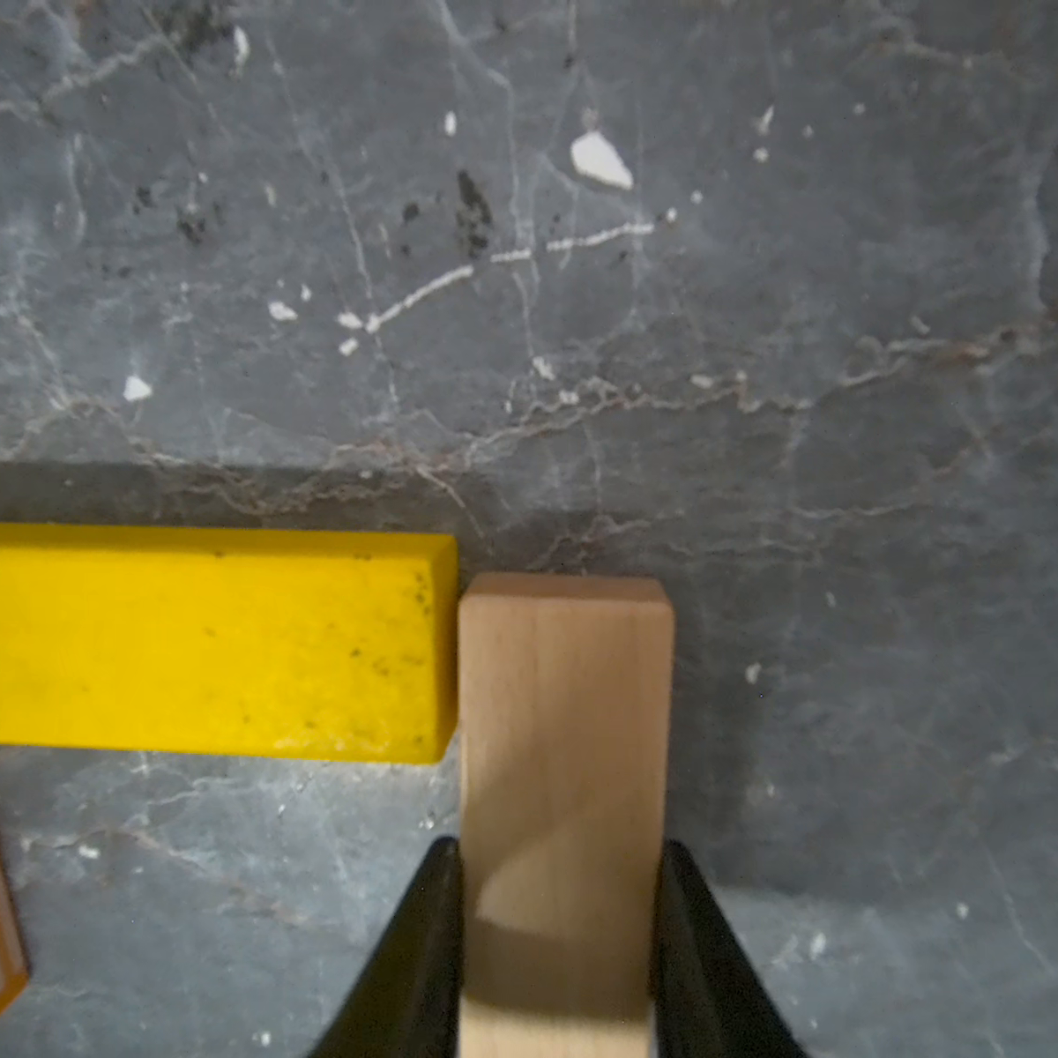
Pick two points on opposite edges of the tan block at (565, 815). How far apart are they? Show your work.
Real size ≈ 2.8 cm
Opposite edges: (461, 815), (664, 816)
Size in the image = √((664 - 461)² + (816 - 815)²) = 203 px
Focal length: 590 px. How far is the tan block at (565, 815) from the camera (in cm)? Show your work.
Distance = focal length · real size / size in the image = 590 · 2.8 / 203 = 8.1 cm
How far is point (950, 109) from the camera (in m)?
0.077
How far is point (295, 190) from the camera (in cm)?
8.5
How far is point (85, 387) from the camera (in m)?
0.092
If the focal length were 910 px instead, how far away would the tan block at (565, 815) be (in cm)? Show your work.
Distance = focal length · real size / size in the image = 910 · 2.8 / 203 = 12.6 cm
